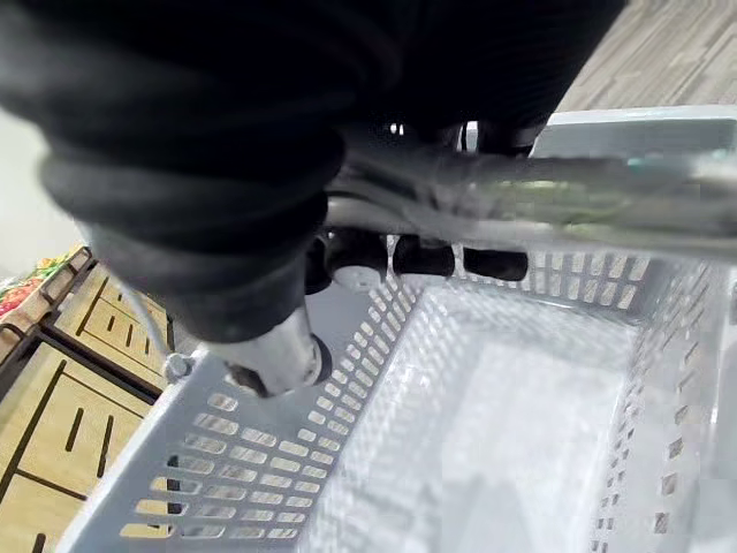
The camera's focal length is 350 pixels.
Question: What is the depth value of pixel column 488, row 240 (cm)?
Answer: 8.9 centimetres.

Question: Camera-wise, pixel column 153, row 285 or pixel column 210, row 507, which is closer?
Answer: Pixel column 153, row 285.

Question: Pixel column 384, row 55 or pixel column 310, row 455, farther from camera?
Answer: Pixel column 310, row 455.

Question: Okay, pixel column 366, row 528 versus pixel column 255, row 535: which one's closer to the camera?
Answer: Pixel column 255, row 535.

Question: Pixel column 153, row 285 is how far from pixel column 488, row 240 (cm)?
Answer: 7.6 centimetres.

